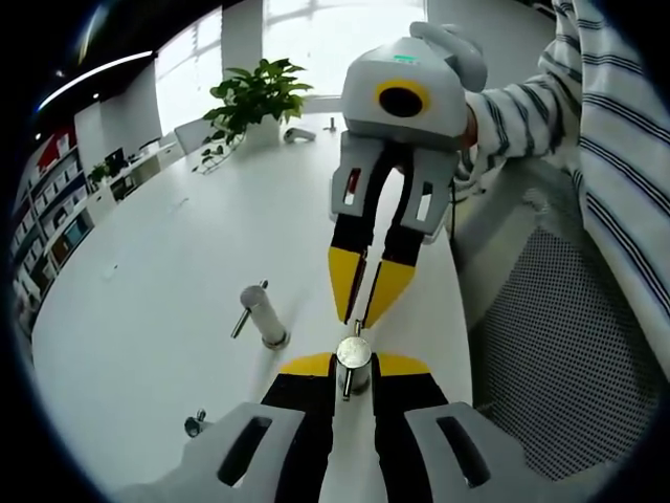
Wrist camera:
I wonder if the spot at (295, 107) is further away from the camera than the spot at (384, 199). Return a boolean.
True
I wonder if the spot at (225, 239) is further away from the camera than the spot at (295, 390). Return a boolean.
True
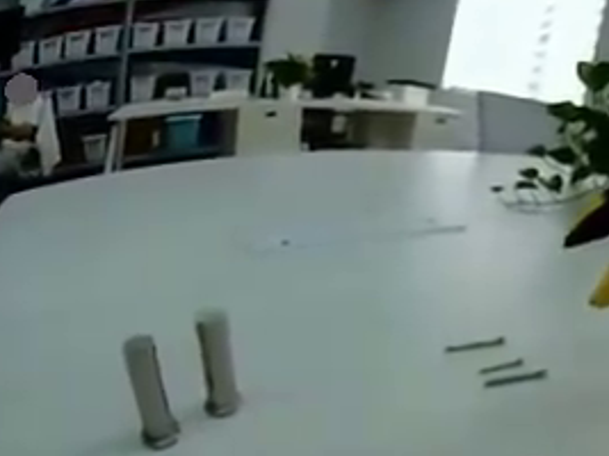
I wonder if the spot at (140, 35) is further away from the camera than the spot at (555, 420). Return a boolean.
True
I wonder if the spot at (450, 400) is further away from the camera than the spot at (179, 199). Return a boolean.
False
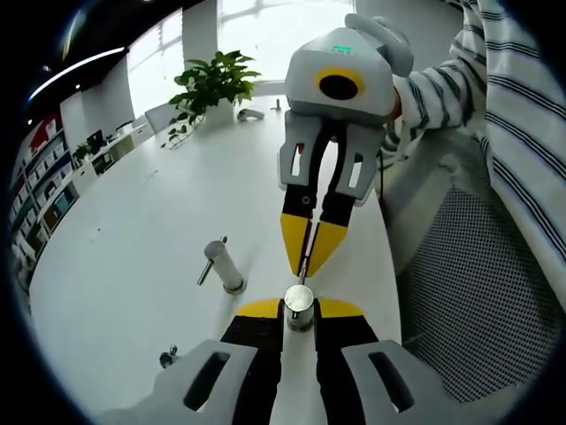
I wonder if the spot at (320, 204) is further away from the camera than the spot at (324, 170). Return a boolean.
False
I wonder if the spot at (141, 177) is further away from the camera than the spot at (148, 233). Return a boolean.
True
